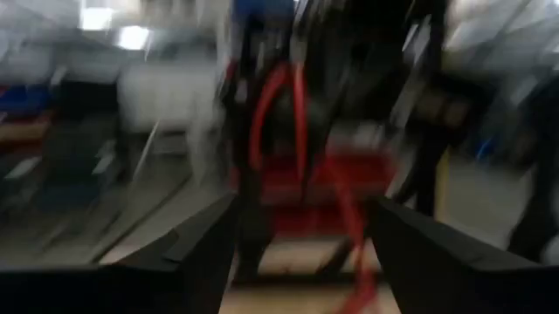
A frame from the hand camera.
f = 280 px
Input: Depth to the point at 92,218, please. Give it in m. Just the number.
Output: 3.06
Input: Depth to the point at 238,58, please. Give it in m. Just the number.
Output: 0.23
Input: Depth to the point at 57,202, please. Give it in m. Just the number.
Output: 2.51
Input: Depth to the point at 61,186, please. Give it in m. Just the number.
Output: 2.72
